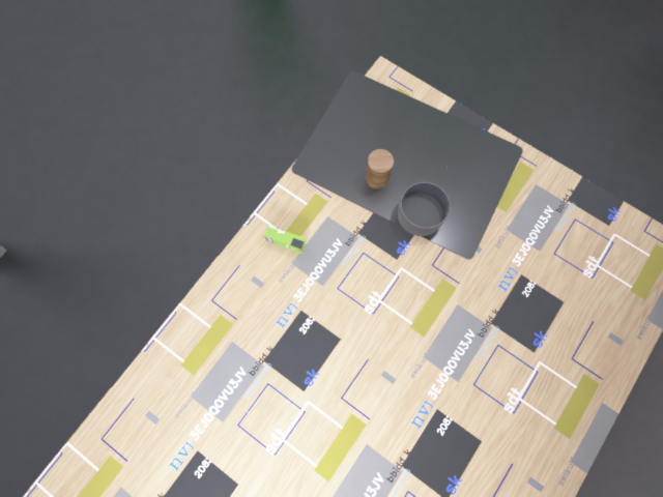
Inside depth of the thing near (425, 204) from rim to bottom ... 46 mm
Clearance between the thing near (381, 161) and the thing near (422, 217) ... 44 mm
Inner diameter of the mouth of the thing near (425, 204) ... 87 mm
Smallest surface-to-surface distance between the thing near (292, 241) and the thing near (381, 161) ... 170 mm
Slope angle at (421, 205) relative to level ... 0 degrees
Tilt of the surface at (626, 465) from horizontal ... 90 degrees
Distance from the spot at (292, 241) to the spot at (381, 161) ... 222 mm
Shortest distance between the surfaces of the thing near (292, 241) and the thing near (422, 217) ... 183 mm
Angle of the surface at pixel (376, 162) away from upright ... 90 degrees
